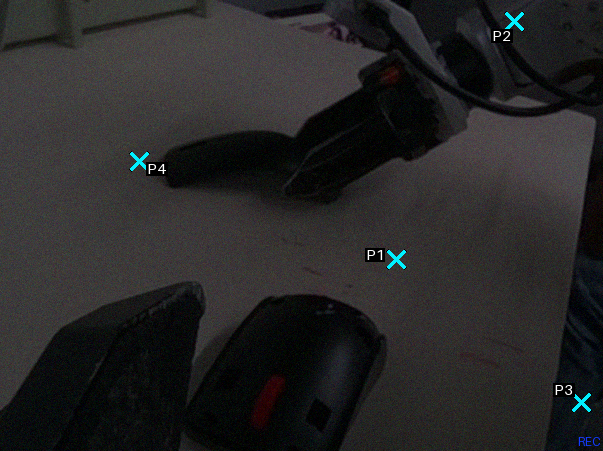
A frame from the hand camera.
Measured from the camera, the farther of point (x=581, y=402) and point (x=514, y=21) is point (x=581, y=402).
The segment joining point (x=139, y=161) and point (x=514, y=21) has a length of 24.1 centimetres.
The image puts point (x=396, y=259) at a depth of 37.7 centimetres.
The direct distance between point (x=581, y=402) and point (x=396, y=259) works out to 75.4 centimetres.
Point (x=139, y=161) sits 42.7 centimetres from the camera.
